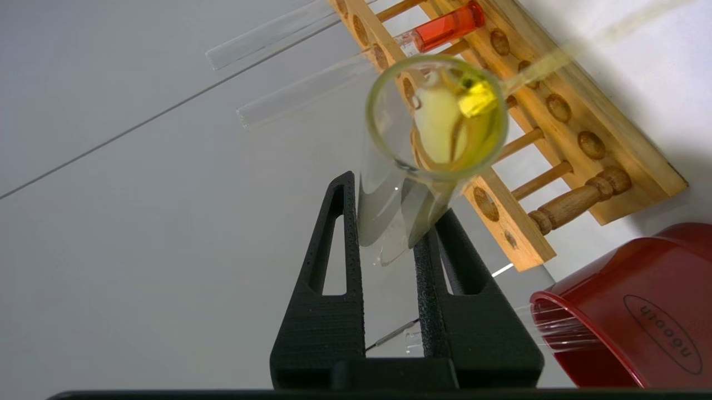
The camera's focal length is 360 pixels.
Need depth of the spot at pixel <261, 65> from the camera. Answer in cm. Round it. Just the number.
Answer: 50
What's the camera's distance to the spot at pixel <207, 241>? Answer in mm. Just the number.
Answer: 434
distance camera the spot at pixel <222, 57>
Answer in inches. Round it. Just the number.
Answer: 10
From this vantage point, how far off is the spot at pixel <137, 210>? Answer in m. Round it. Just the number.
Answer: 0.45
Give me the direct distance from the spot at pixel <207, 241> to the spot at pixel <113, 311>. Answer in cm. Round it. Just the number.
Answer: 13
